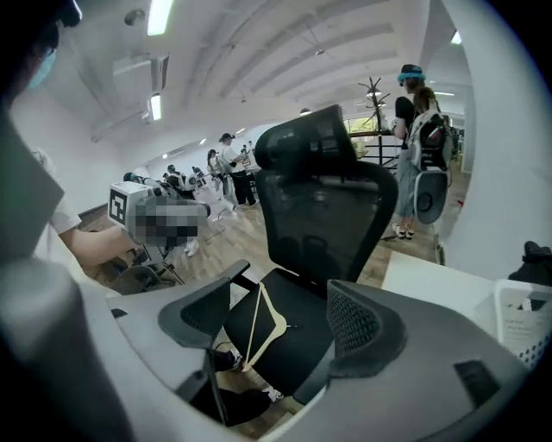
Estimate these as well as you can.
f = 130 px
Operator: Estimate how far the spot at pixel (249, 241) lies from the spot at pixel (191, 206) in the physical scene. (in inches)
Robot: 68.2 in
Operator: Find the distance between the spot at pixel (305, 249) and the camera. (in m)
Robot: 0.519 m
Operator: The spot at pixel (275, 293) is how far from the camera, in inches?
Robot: 24.8 in
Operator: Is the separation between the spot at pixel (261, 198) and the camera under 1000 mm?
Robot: yes
